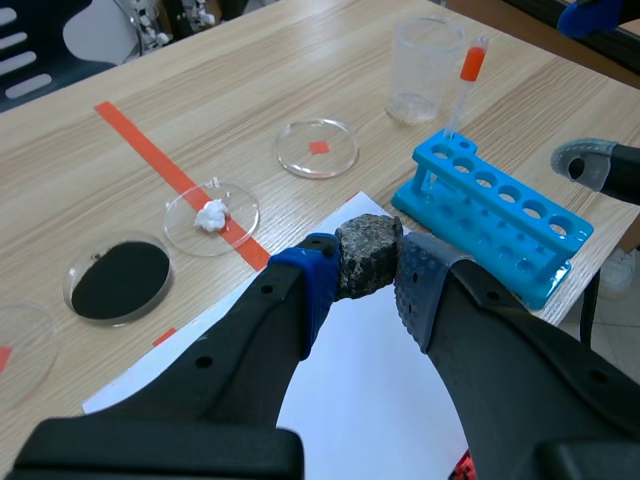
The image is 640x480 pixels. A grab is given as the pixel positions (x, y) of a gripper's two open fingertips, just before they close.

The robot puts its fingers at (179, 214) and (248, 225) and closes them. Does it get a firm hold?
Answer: Yes

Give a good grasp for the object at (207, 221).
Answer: [[187, 218], [237, 221]]

